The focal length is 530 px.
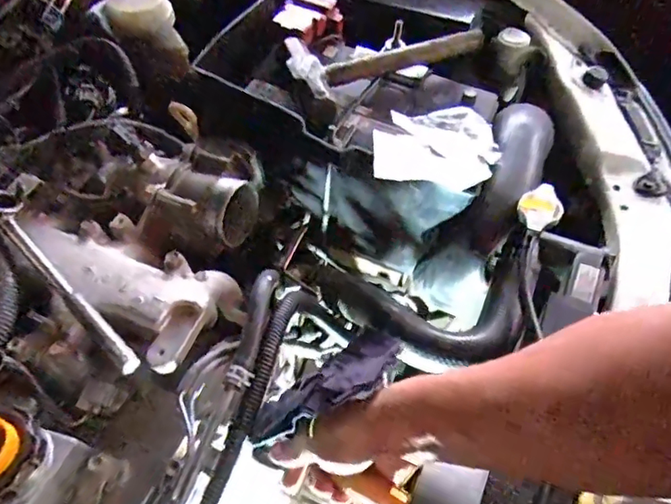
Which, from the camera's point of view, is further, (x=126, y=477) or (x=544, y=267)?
(x=544, y=267)

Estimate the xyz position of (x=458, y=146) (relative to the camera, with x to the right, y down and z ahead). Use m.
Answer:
(0.133, -0.113, 0.568)

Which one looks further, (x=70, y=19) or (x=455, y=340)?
(x=70, y=19)

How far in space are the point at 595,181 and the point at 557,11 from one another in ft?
0.92

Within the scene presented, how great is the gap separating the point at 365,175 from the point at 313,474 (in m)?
0.32

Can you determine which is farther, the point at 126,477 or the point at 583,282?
the point at 583,282

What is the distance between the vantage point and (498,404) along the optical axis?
36.1 centimetres

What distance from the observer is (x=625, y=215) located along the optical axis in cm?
62.2

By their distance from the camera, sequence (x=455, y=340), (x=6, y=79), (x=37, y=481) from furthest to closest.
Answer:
(x=6, y=79), (x=455, y=340), (x=37, y=481)

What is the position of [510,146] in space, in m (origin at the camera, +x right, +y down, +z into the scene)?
(0.214, -0.129, 0.644)

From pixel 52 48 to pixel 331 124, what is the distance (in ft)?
1.09

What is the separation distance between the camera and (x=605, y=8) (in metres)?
0.74

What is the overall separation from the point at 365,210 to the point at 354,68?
174 mm

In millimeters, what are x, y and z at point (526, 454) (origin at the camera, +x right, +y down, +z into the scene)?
(129, 136, 354)

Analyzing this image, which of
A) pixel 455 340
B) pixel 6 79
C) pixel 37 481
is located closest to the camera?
pixel 37 481

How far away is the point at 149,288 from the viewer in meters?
0.46

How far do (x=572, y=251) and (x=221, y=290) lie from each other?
36.5cm

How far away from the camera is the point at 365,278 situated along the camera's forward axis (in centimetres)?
78.6

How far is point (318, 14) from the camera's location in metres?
0.68

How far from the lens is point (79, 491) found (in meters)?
0.40

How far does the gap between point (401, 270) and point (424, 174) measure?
0.22 m

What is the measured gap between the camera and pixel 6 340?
16.80 inches

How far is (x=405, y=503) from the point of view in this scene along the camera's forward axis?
41.7 cm
